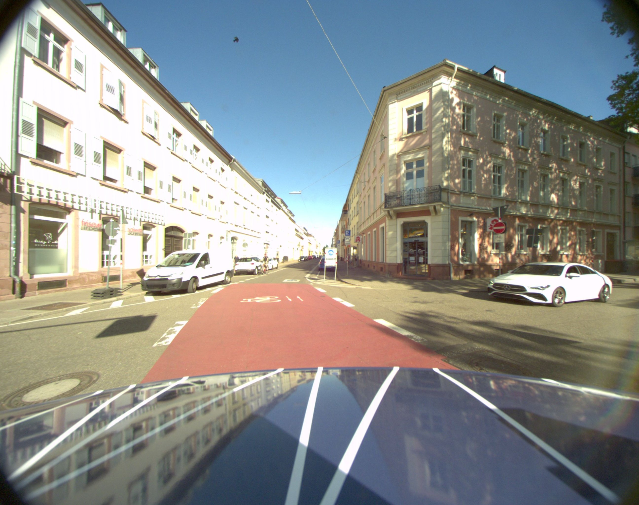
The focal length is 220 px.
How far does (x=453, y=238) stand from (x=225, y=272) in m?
12.9

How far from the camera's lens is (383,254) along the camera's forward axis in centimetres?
1686

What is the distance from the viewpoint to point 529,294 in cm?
716

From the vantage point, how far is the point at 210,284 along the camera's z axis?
35.1 ft

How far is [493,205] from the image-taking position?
14075mm

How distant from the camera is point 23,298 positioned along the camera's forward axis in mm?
7988

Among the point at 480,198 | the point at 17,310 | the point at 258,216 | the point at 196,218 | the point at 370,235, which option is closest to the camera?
the point at 17,310

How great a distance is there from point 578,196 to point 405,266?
15637 mm

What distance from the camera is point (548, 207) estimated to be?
53.3 ft

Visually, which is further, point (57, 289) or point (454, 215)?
point (454, 215)

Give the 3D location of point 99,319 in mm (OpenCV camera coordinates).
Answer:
(-6073, 1757, 6162)

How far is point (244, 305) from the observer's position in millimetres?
7361

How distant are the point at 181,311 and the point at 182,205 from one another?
12675 mm

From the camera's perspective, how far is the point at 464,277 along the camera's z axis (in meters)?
13.2

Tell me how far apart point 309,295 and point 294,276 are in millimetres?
9058

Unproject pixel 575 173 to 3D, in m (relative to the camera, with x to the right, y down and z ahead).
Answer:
(19.92, -6.36, 17.54)

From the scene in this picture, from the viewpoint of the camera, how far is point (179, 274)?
8914 mm

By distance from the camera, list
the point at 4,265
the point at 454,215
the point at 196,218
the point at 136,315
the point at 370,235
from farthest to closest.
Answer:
the point at 370,235
the point at 196,218
the point at 454,215
the point at 4,265
the point at 136,315

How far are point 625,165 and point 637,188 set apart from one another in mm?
2686

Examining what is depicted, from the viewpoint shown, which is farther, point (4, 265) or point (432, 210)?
point (432, 210)

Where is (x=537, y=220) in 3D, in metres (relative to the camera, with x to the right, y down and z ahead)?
(15.32, -2.42, 15.83)

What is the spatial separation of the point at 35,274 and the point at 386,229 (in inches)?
654

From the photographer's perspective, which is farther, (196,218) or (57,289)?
(196,218)
